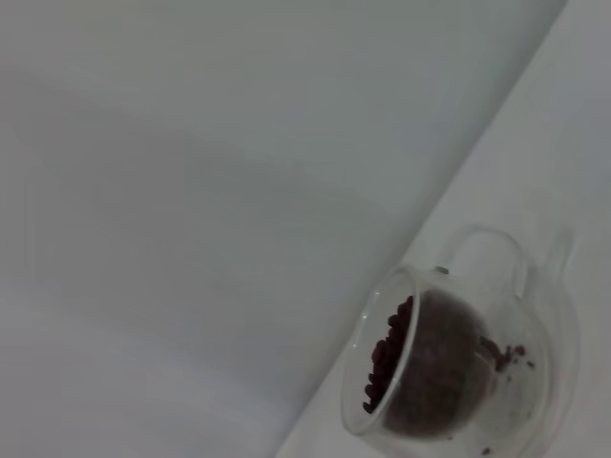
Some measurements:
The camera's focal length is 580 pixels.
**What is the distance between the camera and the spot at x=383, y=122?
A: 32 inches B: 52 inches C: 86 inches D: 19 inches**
D

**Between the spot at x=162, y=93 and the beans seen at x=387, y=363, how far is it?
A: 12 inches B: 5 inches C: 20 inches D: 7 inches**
A

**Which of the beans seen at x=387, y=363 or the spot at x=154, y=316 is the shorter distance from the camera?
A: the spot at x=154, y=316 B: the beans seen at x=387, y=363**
B

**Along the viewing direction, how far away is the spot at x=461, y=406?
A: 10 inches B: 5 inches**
A

